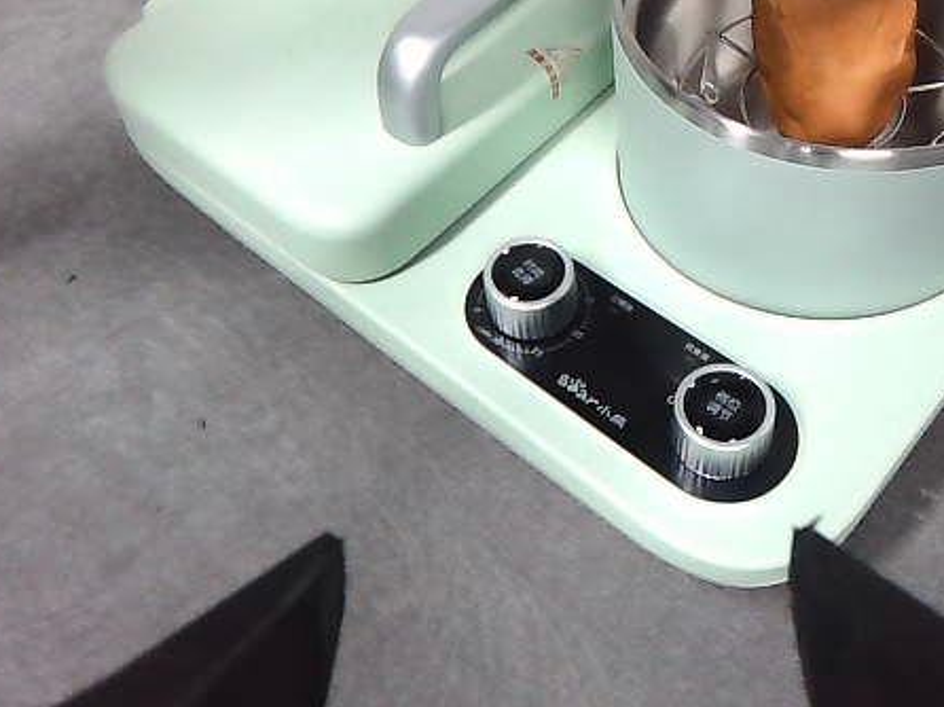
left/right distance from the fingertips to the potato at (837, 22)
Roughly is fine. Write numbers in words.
Eighty-nine millimetres to the right.
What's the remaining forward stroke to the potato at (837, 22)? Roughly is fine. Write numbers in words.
Two hundred twenty-three millimetres.
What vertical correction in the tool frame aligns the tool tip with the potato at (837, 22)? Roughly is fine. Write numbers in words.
Fifty-four millimetres up.
